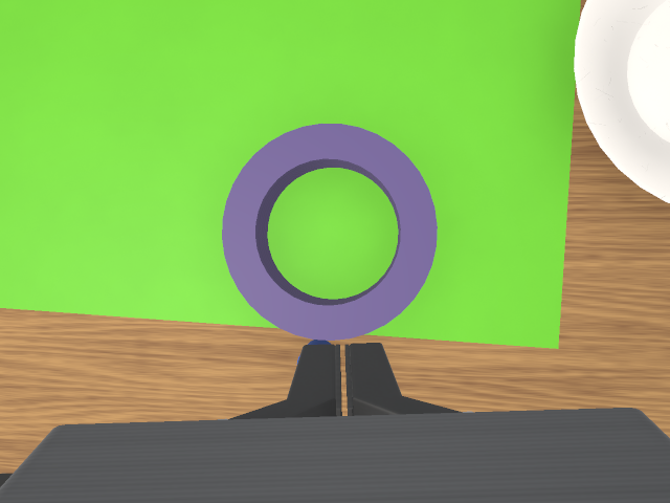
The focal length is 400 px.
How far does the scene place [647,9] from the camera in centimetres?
20.8

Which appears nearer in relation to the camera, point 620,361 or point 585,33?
point 585,33

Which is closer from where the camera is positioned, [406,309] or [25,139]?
[406,309]

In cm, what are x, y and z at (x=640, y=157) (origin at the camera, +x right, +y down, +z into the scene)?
(15.2, -4.7, 20.1)

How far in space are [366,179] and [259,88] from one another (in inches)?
3.27

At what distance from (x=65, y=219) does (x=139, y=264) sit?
56 mm

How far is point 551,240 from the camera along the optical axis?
8.69 inches

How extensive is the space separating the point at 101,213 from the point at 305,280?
5.23 inches

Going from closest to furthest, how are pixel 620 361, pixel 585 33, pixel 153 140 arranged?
1. pixel 585 33
2. pixel 620 361
3. pixel 153 140

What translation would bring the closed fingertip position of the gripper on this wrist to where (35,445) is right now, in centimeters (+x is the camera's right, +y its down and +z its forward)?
(-19.2, 9.4, 14.8)

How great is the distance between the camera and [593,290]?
219mm

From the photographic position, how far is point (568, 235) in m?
0.220

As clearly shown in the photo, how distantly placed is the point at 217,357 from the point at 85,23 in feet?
0.717

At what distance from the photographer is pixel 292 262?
9.28 inches

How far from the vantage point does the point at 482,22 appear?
22.2cm

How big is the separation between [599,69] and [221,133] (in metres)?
0.205

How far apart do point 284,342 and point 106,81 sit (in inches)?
7.53

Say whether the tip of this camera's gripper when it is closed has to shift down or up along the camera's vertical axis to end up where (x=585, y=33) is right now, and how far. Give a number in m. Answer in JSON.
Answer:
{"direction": "up", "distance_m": 0.135}

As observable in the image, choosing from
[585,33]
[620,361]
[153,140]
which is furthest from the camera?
[153,140]

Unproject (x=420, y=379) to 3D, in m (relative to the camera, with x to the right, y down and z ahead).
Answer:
(0.049, 0.073, 0.230)

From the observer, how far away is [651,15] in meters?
0.210

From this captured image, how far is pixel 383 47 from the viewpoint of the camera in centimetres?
22.8

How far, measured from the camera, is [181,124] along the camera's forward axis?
0.241 metres

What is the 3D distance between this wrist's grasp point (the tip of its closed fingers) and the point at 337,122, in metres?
0.161

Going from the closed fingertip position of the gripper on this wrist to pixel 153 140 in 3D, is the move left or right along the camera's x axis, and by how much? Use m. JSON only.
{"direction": "left", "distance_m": 0.112}

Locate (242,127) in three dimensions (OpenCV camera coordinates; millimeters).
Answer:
(-54, -73, 237)
